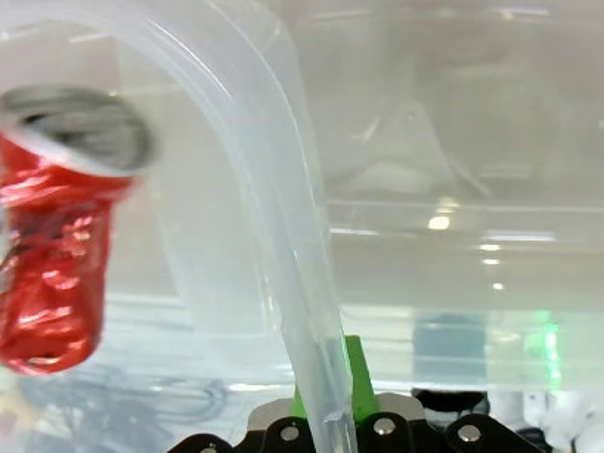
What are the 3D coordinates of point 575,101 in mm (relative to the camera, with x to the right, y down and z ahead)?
(148, -70, 261)

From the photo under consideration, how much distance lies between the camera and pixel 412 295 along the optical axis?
1.165 feet

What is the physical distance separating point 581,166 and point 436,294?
12.9 centimetres

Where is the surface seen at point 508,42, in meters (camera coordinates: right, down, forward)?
(0.106, -0.096, 0.252)

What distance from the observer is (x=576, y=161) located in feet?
0.919

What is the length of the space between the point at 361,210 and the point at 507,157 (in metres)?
0.094

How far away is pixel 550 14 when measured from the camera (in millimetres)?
239

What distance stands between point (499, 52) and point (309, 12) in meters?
0.101

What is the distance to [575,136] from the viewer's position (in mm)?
272

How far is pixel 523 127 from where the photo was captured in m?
0.276

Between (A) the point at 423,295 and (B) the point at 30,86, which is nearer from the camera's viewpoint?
(B) the point at 30,86

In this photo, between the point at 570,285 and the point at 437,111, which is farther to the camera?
the point at 570,285

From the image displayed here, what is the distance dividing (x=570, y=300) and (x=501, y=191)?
0.334 feet

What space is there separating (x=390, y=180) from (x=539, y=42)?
11.7cm

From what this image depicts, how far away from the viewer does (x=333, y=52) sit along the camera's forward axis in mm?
274

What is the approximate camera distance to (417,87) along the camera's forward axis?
0.908 ft

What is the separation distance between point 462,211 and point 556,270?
7.9 centimetres

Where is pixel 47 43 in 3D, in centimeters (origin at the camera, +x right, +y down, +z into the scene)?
(-15.2, -11.0, 28.4)

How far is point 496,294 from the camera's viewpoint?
1.119 feet

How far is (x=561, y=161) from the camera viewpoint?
0.925ft

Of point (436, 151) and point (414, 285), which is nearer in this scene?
point (436, 151)
